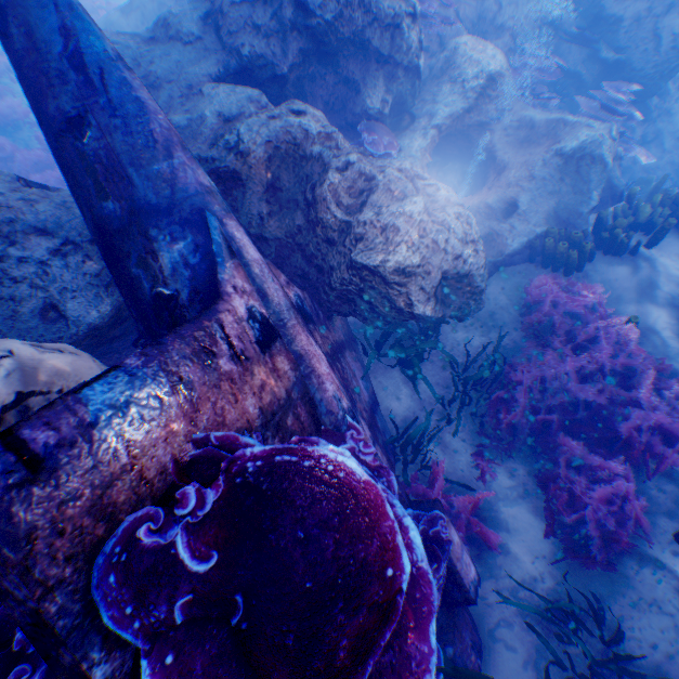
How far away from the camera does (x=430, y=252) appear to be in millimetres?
3666

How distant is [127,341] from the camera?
4704 millimetres

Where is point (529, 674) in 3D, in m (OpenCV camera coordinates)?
(2.01, 3.55, 3.67)

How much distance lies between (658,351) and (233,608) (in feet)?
22.5

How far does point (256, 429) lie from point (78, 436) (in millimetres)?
1133

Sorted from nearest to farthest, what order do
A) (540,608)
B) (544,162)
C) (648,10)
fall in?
(540,608)
(544,162)
(648,10)

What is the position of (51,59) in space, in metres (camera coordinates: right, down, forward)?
(-2.72, -2.65, 3.28)

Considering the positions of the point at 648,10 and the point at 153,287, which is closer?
the point at 153,287

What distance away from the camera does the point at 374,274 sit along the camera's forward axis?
3727 mm

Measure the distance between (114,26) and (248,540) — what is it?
559 inches

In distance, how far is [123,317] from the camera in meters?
4.21

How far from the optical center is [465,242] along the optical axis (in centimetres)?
386

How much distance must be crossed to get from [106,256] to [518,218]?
260 inches

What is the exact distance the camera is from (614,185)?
23.9 ft

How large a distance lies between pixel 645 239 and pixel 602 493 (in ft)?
17.1

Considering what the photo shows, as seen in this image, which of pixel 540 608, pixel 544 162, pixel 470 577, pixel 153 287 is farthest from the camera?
pixel 544 162

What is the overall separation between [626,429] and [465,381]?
6.80 feet

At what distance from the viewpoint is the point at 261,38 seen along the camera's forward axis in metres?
5.30

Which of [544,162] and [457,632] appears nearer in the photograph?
[457,632]

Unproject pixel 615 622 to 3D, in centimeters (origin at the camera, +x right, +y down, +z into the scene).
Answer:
(303, 310, 380)

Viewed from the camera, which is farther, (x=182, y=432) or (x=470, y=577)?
(x=470, y=577)

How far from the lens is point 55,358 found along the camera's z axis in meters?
2.86

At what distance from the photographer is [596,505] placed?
4.23 meters
